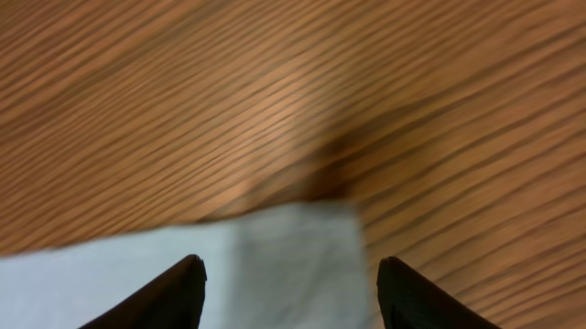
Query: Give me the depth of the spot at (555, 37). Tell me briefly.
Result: 0.126m, roughly.
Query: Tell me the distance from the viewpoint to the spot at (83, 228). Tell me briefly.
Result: Somewhere near 0.155m.
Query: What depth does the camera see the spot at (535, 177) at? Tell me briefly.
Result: 0.131m, roughly.
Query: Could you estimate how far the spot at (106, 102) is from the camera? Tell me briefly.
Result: It's about 0.148m away.
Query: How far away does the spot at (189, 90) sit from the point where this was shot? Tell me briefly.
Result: About 0.143m.
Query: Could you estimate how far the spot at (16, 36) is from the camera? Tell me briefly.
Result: It's 0.149m away.
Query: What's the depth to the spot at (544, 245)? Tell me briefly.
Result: It's about 0.133m away.
